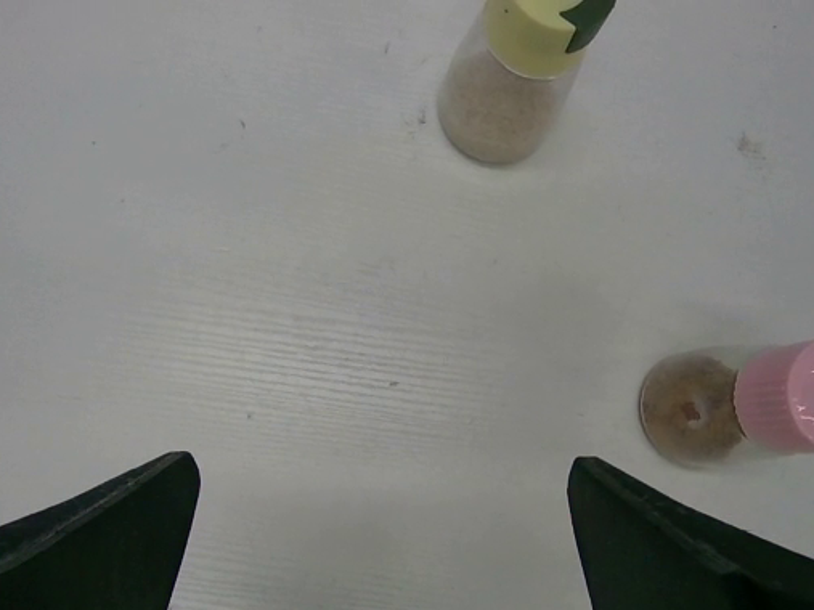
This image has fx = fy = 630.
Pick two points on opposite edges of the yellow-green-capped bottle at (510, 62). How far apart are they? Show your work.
Actual span ≈ 5.5 cm
Opposite edges: (465, 39), (569, 92)
Apparent span = √((569 - 465)² + (92 - 39)²) = 117 px
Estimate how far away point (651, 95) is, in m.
0.357
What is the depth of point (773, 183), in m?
0.361
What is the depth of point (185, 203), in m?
0.321
